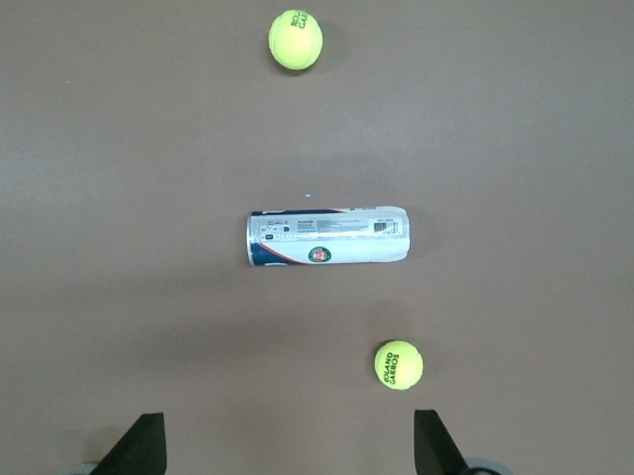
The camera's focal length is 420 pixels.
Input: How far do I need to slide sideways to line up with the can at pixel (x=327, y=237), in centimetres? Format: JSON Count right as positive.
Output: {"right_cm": 2.6}
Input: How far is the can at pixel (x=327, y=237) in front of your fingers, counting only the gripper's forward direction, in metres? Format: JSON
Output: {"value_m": 0.385}
